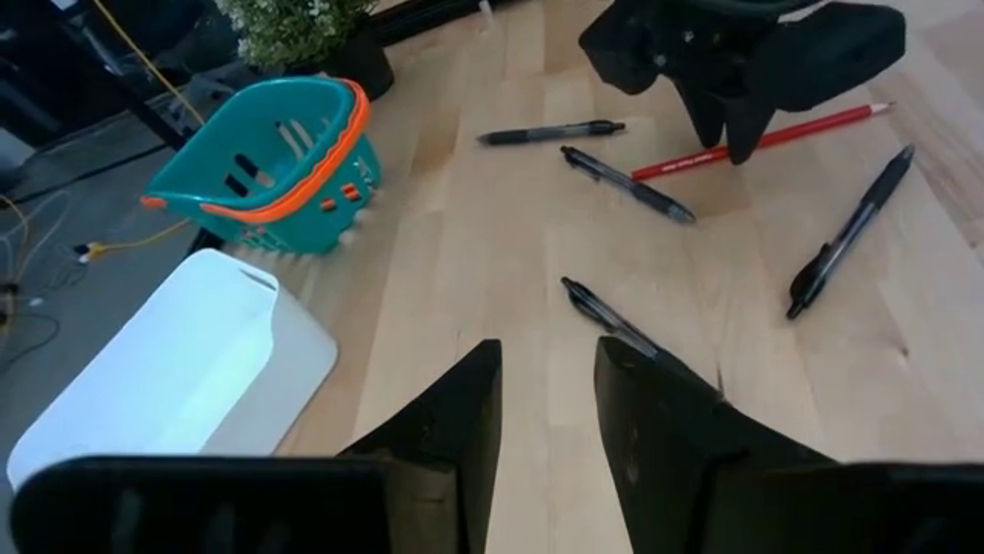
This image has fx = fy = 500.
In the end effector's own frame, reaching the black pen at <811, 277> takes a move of 16.6 centimeters right, 3.7 centimeters down and 16.7 centimeters forward.
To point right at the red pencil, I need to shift 23.9 centimeters right and 5.0 centimeters up.
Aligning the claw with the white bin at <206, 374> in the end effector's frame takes 26.7 centimeters left and 17.0 centimeters down.
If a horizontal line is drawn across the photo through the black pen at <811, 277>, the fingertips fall below it.
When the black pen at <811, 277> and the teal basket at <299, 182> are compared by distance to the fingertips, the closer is the black pen.
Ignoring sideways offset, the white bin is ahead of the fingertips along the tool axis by 28.6 centimeters.
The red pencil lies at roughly 33.6 centimeters from the camera.
